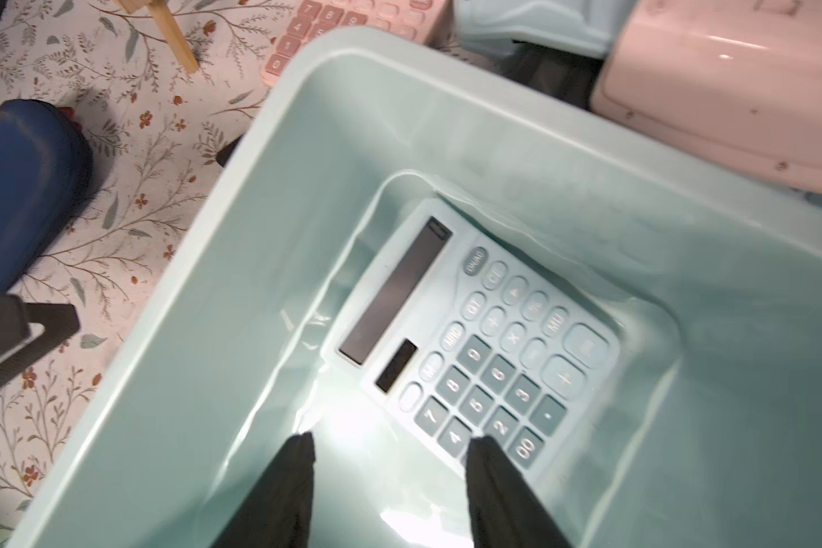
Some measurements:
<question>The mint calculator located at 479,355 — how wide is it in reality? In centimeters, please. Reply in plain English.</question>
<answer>Around 14.9 cm across.</answer>
